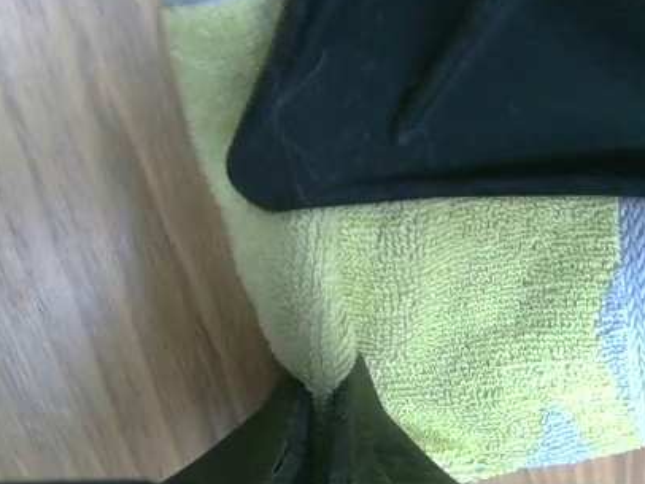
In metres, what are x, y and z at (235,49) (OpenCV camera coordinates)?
(-0.017, -0.037, 0.125)

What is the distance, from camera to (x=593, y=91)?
0.08 m

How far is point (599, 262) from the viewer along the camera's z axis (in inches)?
5.49

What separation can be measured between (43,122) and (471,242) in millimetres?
91

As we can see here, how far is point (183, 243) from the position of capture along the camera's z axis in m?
0.14

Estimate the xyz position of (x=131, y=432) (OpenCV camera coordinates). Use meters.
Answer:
(-0.044, 0.044, 0.145)

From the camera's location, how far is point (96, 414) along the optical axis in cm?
14.2

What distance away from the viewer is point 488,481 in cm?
16.4

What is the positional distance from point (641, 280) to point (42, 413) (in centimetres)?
13.9

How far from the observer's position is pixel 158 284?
138 mm

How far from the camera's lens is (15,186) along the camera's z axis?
0.13 metres

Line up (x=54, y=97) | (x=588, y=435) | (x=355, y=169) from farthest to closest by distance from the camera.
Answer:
(x=588, y=435) > (x=54, y=97) > (x=355, y=169)

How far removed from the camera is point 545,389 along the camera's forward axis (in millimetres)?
146

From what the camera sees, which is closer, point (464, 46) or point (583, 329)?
point (464, 46)

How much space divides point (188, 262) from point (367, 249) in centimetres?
3.9

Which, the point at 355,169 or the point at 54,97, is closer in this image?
the point at 355,169

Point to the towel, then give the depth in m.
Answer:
(507,303), 0.143 m

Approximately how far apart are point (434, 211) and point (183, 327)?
61 millimetres
